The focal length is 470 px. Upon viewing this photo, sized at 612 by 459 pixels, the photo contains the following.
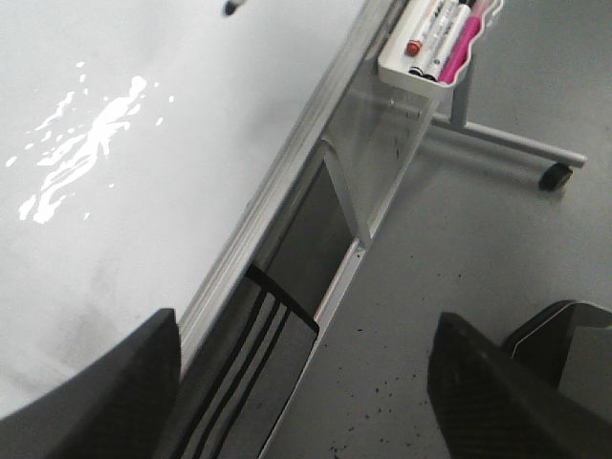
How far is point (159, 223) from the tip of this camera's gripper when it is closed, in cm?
17.4

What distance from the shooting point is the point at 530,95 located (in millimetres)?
1201

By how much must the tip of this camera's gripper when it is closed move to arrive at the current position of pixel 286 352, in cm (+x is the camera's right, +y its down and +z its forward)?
(-2.3, 13.0, 42.5)

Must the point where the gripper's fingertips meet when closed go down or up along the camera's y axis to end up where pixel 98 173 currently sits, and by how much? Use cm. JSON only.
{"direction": "up", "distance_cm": 5.2}

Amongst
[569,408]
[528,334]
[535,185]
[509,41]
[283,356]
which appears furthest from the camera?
[509,41]

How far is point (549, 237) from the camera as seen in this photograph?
1068 mm

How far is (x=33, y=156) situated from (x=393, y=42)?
1.258ft

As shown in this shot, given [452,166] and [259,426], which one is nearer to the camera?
[259,426]

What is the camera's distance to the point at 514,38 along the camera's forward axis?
1.269 m

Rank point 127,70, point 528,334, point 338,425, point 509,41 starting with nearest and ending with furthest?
point 127,70 → point 528,334 → point 338,425 → point 509,41

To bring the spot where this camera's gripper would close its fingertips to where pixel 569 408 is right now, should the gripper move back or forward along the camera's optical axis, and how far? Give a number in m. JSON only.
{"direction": "back", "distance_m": 0.041}

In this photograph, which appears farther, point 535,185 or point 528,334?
point 535,185

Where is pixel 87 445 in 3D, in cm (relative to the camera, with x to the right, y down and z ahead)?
(-3.1, 3.4, 6.8)

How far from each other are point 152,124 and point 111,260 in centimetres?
7.7

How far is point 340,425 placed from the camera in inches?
39.44

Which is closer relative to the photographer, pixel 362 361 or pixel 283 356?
pixel 283 356

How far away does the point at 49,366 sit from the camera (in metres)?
0.240

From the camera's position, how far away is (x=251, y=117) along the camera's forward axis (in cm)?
29.6

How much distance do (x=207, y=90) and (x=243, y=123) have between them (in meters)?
0.029

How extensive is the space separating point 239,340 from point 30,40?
0.927 ft

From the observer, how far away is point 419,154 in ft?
3.986

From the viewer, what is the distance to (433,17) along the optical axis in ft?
1.689

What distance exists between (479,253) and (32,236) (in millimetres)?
1008

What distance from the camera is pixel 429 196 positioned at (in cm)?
116.4

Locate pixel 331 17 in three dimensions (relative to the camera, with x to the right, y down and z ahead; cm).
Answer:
(1.7, -13.3, 32.7)

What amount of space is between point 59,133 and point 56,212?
1.57 inches

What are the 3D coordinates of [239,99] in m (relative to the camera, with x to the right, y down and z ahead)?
(-0.041, -0.068, 0.291)
